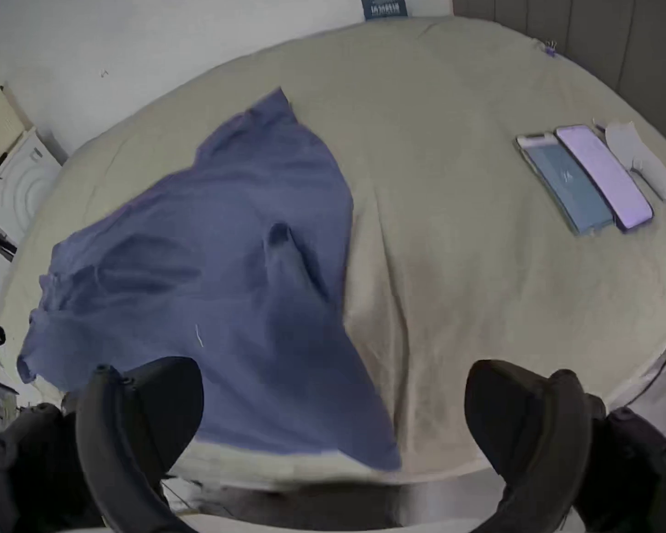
Looking through the camera, the surface at column 387, row 380 is about 17.2 centimeters away.
A string stretched from the surface at column 188, row 102 to the surface at column 241, row 33 would measure 47.5 centimeters.
The scene depth at the surface at column 241, row 33 is 70.0 centimeters.
Seen from the camera, the surface at column 188, row 102 lies at a depth of 56.3 centimeters.
